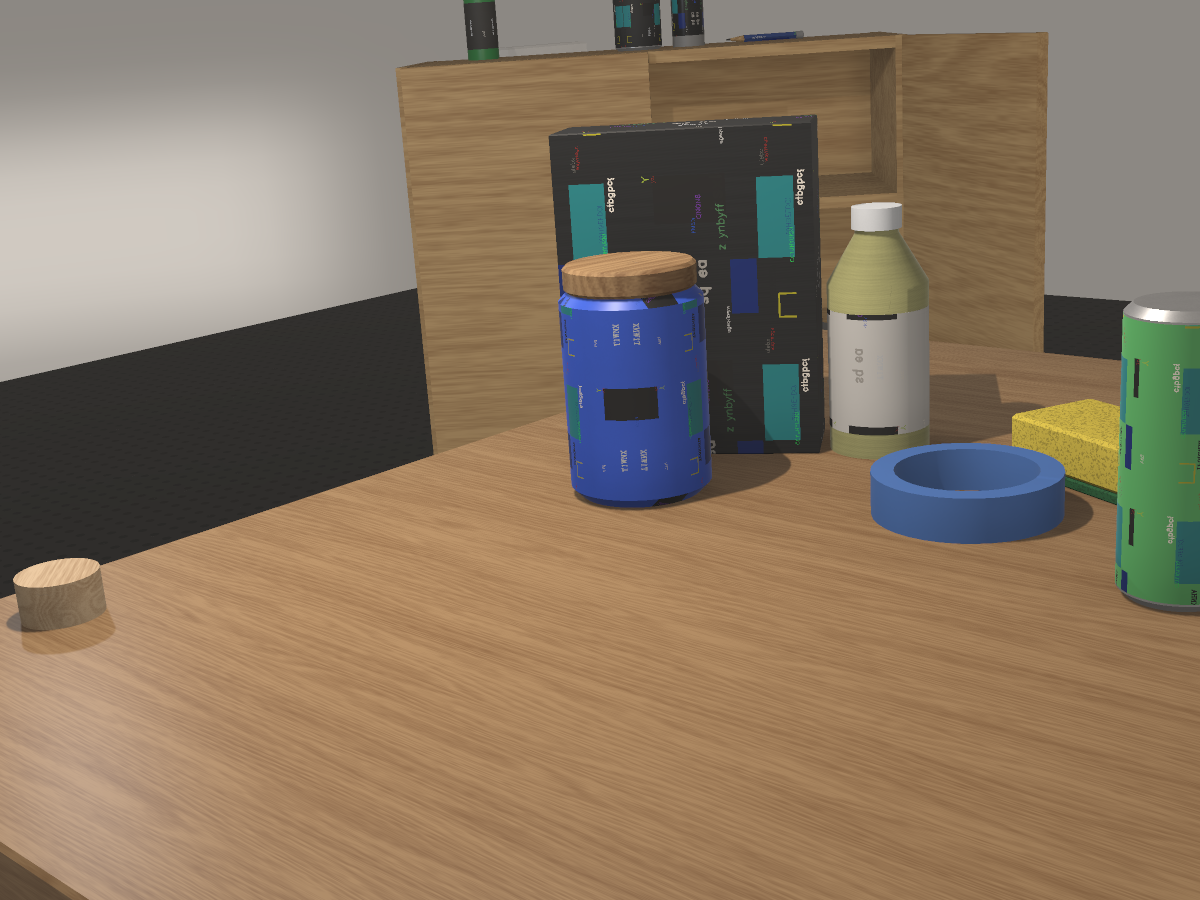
Q1. Are the camera and point column 1133, row 371 less than 1000 millimetres apart?
A1. yes

Q2. Please tell me the depth of the box near column 736, row 243 as seen from the camera. Use a full sentence.
A2. The camera sees the box near column 736, row 243 at a depth of 904 millimetres.

Q3. Point column 1138, row 545 vs the jar near column 635, row 378: is the first one nearer the camera?
A3. yes

Q4. Estimate the true distance between the box near column 736, row 243 and the cylinder near column 60, row 593. Use a full sentence.
A4. The direct distance between the box near column 736, row 243 and the cylinder near column 60, row 593 works out to 430 millimetres.

Q5. Measure point column 602, row 142 to point column 783, row 801, straight line. Use a full sentence.
A5. Taking depth into account, point column 602, row 142 and point column 783, row 801 are 489 millimetres apart.

